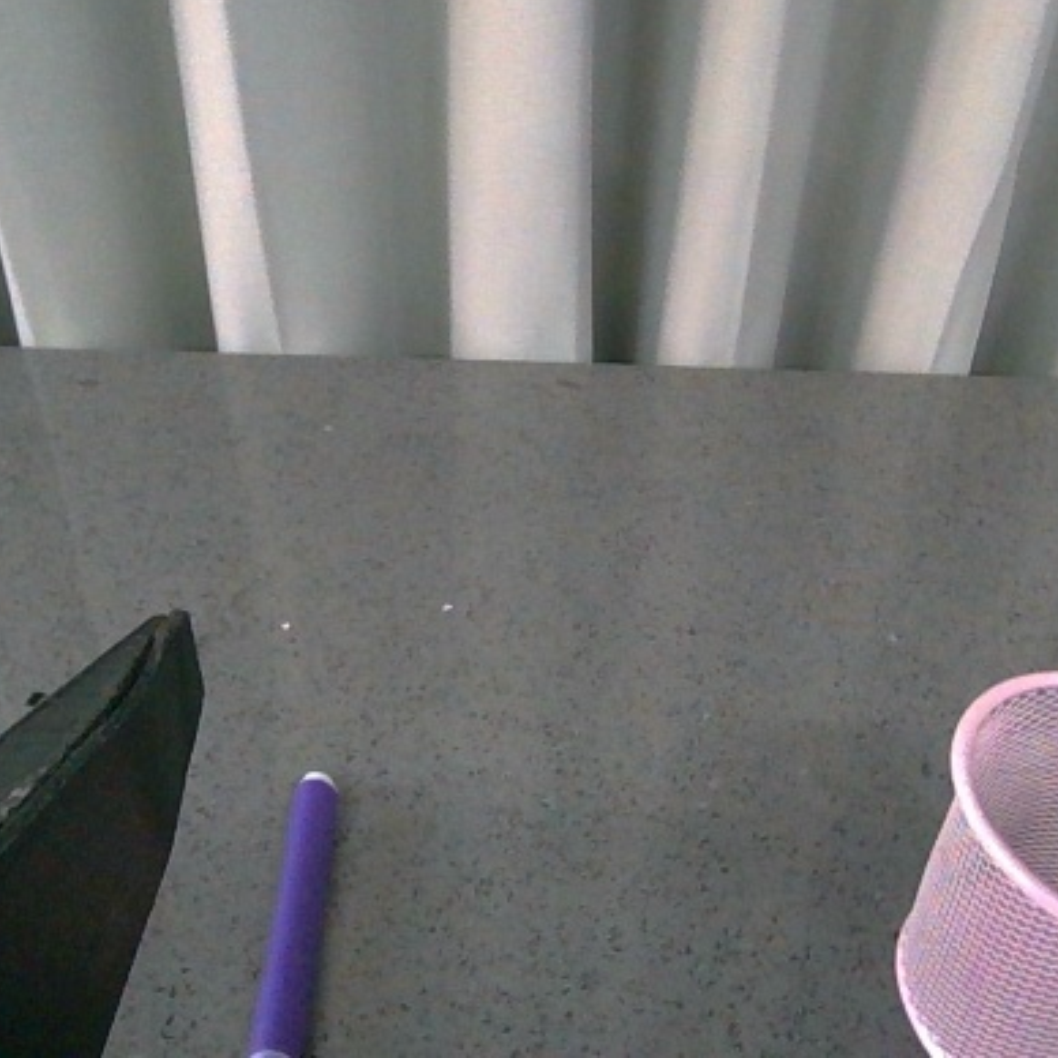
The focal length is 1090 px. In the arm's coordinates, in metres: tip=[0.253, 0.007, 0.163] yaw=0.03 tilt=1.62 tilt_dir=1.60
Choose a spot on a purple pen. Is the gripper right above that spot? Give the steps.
Purple pen: pixel (295, 933)
Spot straight below the gripper: below the image
Offset right in the image ≈ -0.073 m
Offset up in the image ≈ 0.148 m
Image right, in the arm's axes = (cos(yaw), sin(yaw)) = (cos(0.03), sin(0.03)) = (1.000, 0.030)
Image up, in the arm's axes = (-sin(yaw), cos(yaw)) = (-0.030, 1.000)
Move = offset right · image right + offset up · image up = -0.073 · (1.000, 0.030) + 0.148 · (-0.030, 1.000) = (-0.077, 0.146) m
Goal = tip + move = (0.253, 0.007) + (-0.077, 0.146) = (0.176, 0.153) m
Length of the move = √((-0.077)² + 0.146²) = 0.165 m
Lined up (within 0.02 m)? 0.165 ≥ 0.02, so no
